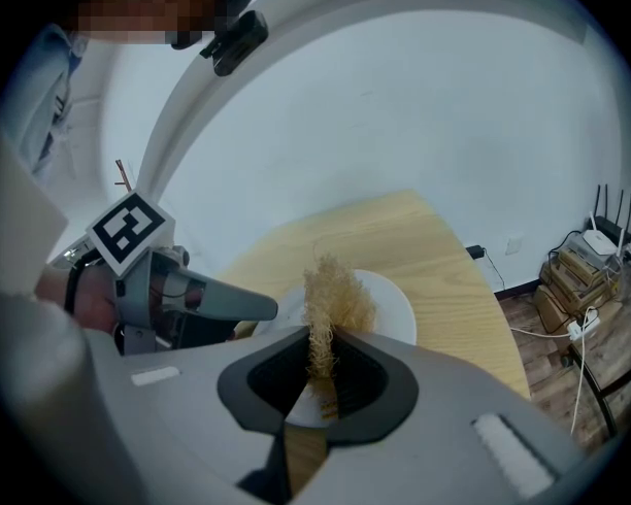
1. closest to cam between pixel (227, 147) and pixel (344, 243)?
Pixel (344, 243) is closest.
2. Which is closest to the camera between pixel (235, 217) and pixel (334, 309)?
Going with pixel (334, 309).
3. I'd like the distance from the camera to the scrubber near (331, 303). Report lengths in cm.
The camera is 10.4 centimetres from the scrubber near (331, 303).
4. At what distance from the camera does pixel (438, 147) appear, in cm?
I'd say 33.1 centimetres.
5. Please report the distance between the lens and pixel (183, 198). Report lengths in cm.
It's about 81.7 centimetres away.
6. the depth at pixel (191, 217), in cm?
I'd estimate 89.0 centimetres.
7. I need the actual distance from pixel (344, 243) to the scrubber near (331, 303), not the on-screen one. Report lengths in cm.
Just about 18.2 centimetres.
